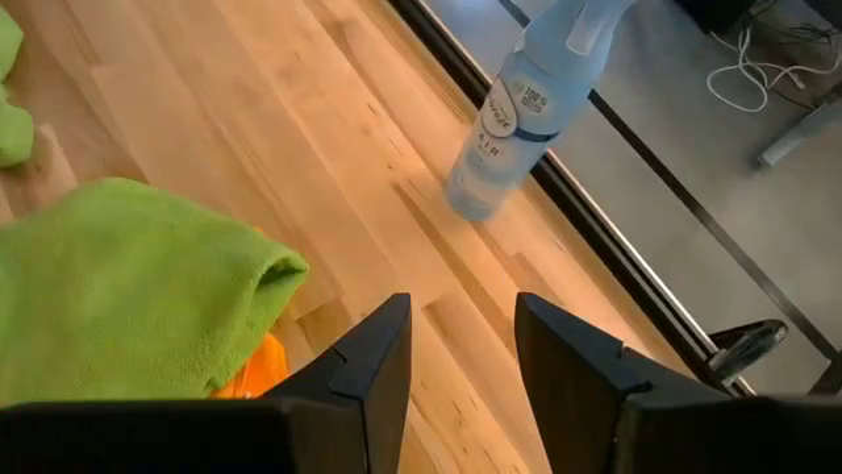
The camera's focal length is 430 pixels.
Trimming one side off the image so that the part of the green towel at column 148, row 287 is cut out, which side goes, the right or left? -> left
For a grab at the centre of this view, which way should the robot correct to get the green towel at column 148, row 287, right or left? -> left
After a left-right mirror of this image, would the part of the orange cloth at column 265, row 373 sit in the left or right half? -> right
